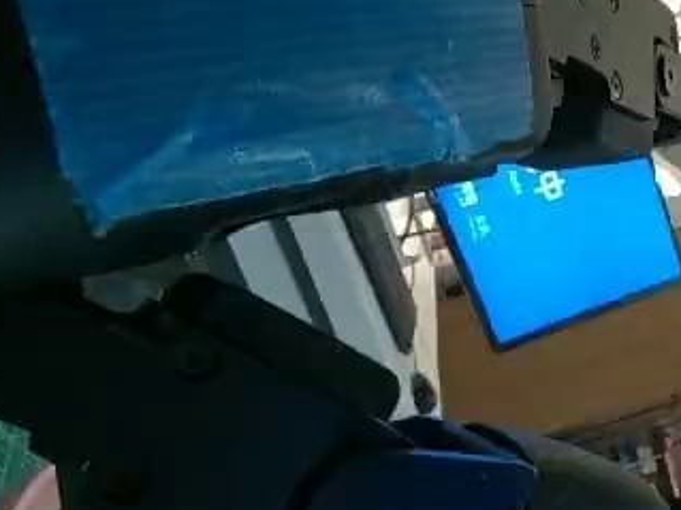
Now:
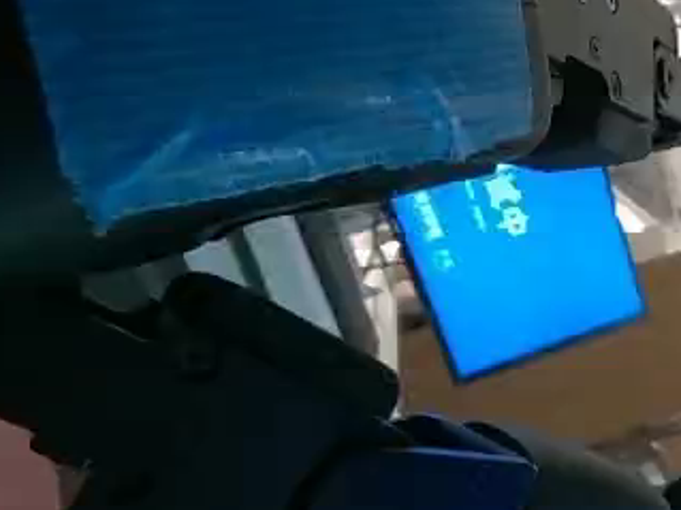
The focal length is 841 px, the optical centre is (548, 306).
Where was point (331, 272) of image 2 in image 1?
[368, 240]
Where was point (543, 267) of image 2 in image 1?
[580, 233]
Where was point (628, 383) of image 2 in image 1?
[669, 348]
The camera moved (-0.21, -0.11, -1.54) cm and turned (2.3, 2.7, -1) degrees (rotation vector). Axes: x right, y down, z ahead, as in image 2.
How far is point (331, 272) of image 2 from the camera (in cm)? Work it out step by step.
Same point in image 1: (368, 240)
Lens distortion: small
Without the rotation = (368, 240) rotated by (-2.3, -2.7, 1) degrees = (327, 270)
Shift in x = 327 − 331 = -4 px, too small to triangulate
Depth ≈ 121.4 cm
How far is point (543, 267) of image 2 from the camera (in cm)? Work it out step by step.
Same point in image 1: (580, 233)
Lens distortion: small
Without the rotation = (580, 233) rotated by (-2.3, -2.7, 1) degrees = (541, 267)
Shift in x = 541 − 543 = -2 px, too small to triangulate
Depth ≈ 135.0 cm
